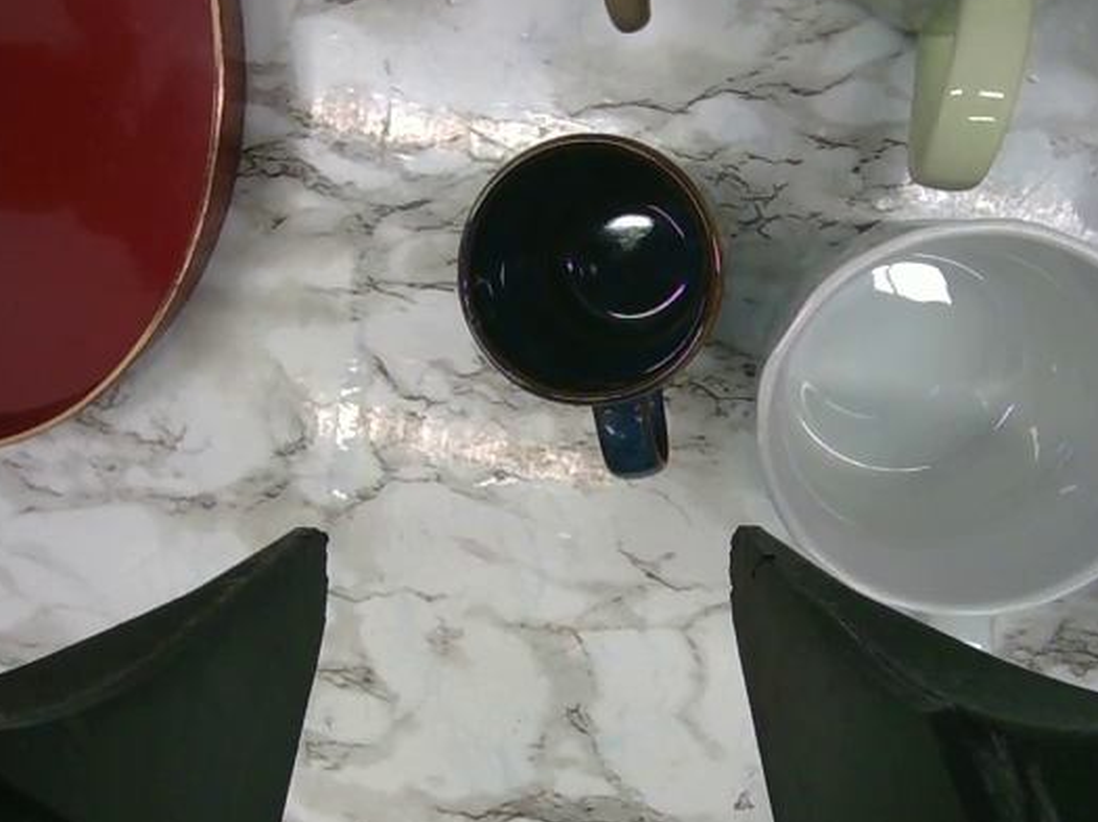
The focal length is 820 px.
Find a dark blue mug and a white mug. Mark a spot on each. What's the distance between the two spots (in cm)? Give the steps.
Dark blue mug: at (588, 268), depth ≈ 26.2 cm
White mug: at (979, 404), depth ≈ 25.6 cm
Offset in the image plane ≈ 13.0 cm
Depth offset = 26.2 − 25.6 = 0.6 cm
Straight-line distance = √(offset in the image plane² + depth offset²) = √(13.0² + 0.6²) = 13.0 cm
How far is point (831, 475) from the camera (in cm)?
27.1
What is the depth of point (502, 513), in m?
0.303
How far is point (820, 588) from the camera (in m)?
0.108
